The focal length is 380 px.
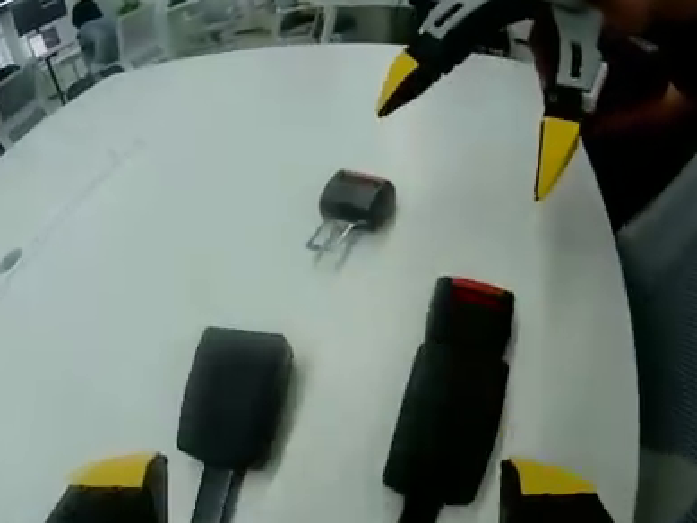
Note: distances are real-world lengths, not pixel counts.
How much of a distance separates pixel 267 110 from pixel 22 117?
97.38 inches

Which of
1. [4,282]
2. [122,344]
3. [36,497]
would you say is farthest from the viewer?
[4,282]

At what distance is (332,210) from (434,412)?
0.17 m

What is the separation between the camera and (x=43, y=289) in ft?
0.85

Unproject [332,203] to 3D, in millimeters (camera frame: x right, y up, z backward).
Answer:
(-12, 43, -276)

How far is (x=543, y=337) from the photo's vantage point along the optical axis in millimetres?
213

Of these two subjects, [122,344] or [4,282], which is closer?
[122,344]

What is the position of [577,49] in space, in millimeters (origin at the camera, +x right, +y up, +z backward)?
(137, 126, -169)

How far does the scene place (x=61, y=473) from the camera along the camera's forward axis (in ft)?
0.50

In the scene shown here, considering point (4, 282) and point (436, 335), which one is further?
point (4, 282)

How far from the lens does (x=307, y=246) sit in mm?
275

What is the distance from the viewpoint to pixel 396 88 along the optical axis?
0.22 m

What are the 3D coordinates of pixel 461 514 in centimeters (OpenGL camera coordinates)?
(5.6, -12.1, -14.8)

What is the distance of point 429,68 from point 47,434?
34.2cm

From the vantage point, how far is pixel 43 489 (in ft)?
0.46

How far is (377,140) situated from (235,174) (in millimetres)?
146

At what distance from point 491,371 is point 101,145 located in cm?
55.3

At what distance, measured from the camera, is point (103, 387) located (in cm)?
19.7

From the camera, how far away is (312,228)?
0.29 meters

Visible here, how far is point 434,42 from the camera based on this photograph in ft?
0.70

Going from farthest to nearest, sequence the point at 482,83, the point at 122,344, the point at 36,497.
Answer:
the point at 482,83, the point at 122,344, the point at 36,497

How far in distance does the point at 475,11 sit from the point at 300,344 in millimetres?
242

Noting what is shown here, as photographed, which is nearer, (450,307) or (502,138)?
(450,307)
